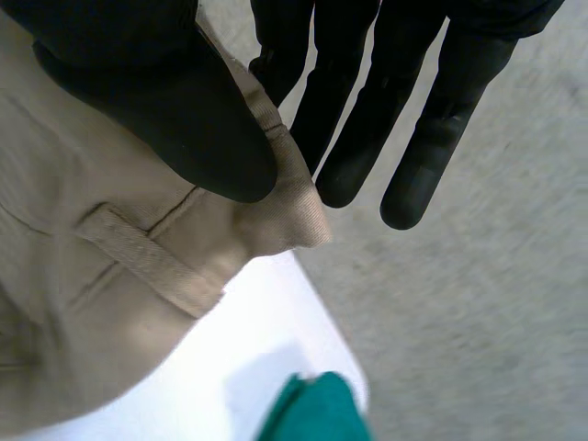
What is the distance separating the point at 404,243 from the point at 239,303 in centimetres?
35.4

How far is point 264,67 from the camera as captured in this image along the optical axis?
13.6 cm

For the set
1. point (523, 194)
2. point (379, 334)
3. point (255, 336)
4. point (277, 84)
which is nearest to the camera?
point (277, 84)

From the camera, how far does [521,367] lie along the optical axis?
67.1 centimetres

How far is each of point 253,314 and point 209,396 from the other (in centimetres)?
15.5

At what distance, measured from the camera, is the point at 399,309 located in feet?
2.37

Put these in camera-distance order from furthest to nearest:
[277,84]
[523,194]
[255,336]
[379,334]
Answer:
[379,334]
[523,194]
[255,336]
[277,84]

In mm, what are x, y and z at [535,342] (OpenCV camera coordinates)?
(447, 228, 656)

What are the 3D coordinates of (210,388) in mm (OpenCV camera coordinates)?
(-87, 185, 390)

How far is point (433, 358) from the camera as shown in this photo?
720 mm

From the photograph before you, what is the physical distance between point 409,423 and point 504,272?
1.242ft

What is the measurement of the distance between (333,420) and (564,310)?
47.8 cm

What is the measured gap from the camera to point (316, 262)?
2.494 ft

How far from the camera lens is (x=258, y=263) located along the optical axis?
0.62 meters

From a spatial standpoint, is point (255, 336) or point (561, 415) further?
point (561, 415)

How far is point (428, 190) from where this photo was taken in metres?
0.12

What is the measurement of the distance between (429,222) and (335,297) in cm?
24.3

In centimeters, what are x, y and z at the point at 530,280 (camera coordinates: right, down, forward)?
(42.8, 11.3, 64.1)

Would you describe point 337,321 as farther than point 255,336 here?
Yes

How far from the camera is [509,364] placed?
676mm

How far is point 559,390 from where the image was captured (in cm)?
65.7

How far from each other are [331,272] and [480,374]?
346mm

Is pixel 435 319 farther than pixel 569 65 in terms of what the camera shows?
Yes
